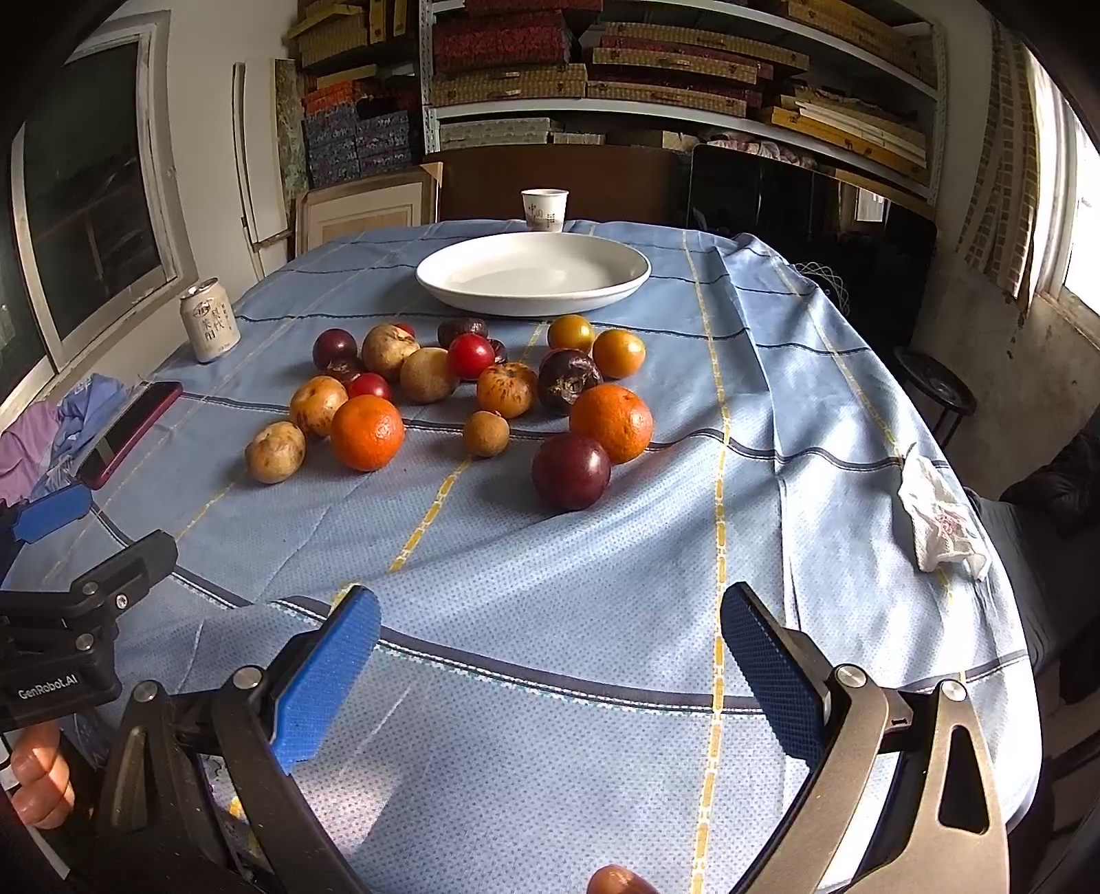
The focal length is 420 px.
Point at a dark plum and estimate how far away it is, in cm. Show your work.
Pixel: (570, 471)
Endpoints: (542, 444), (598, 499)
Span in pixels = √((598 − 542)² + (499 − 444)²) = 78 px
Real span ≈ 3.9 cm
Distance from the camera = focal length × real span ÷ span in pixels = 420 × 3.9 ÷ 78 = 21.0 cm
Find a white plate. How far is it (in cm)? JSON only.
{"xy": [618, 289], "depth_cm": 35.9}
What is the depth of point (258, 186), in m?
1.061
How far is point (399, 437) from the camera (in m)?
0.237
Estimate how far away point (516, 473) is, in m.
0.240
